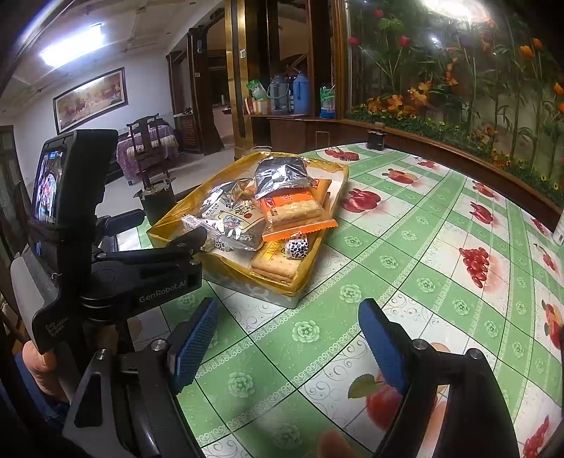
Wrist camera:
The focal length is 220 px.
- pixel (x=237, y=212) depth beyond the tray seen at (x=300, y=278): 4.9 cm
- 3D distance between the tray seen at (x=300, y=278) and pixel (x=240, y=227): 7.9 cm
- pixel (x=390, y=172) distance from lens: 44.6 cm
- direct distance pixel (x=263, y=111)–pixel (x=410, y=221): 189.4 cm
- depth to pixel (x=240, y=227): 20.9 cm
